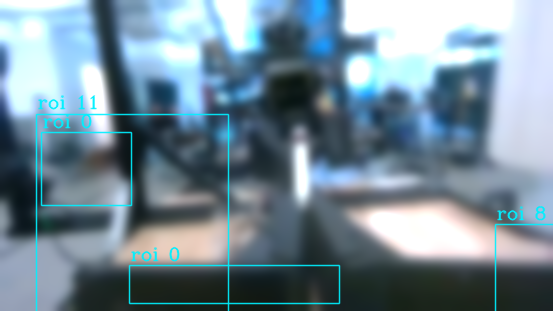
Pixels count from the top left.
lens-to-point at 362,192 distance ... 74cm.
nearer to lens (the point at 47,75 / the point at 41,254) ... The point at 41,254.
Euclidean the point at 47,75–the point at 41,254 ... 344cm.
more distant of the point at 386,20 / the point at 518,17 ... The point at 386,20.
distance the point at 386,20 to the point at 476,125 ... 211cm.
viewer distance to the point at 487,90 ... 391cm.
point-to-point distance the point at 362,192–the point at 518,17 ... 49cm.
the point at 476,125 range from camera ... 404cm.
